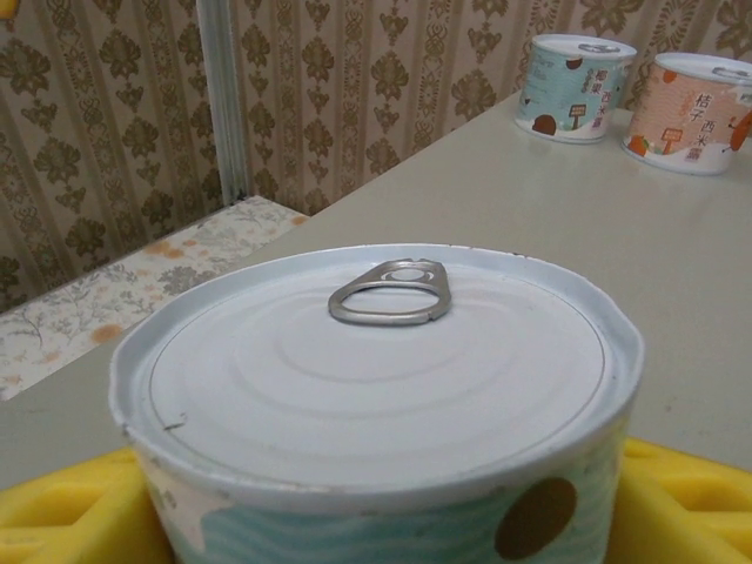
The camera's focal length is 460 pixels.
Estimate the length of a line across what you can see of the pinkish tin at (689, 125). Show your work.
Physical size ≈ 8.6 cm
Opposite edges: (678, 172), (707, 56)
Size in the image = √((707 - 678)² + (172 - 56)²) = 120 px
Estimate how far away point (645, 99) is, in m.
0.322
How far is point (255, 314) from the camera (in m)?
0.082
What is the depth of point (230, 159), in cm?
97.0
